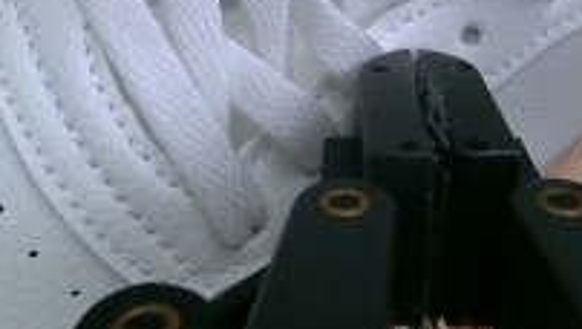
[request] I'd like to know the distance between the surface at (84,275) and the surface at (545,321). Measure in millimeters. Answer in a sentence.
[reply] The direct distance between the surface at (84,275) and the surface at (545,321) works out to 82 millimeters.
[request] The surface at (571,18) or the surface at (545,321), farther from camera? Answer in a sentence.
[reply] Of the surface at (571,18) and the surface at (545,321), the more distant from the viewpoint is the surface at (571,18).
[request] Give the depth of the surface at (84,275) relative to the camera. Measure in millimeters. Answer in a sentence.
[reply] Along the camera's viewing axis, the surface at (84,275) is 117 millimeters out.
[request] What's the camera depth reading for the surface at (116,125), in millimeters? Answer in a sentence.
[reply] The camera sees the surface at (116,125) at a depth of 125 millimeters.
